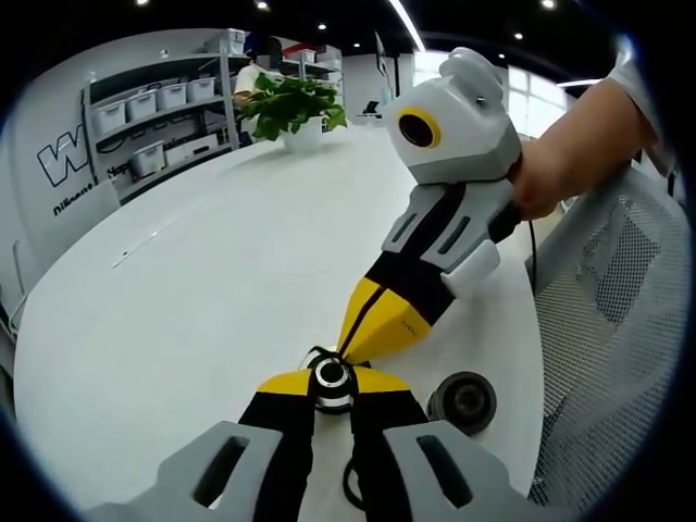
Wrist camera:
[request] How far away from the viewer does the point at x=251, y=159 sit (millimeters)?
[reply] 731 mm
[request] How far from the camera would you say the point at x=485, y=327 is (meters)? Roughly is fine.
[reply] 0.16 m
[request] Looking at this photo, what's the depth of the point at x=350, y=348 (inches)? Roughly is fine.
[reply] 5 in
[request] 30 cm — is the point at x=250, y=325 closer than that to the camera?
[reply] yes
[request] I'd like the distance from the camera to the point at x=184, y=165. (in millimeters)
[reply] 1733 mm
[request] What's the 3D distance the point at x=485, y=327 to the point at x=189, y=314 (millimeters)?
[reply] 263 mm
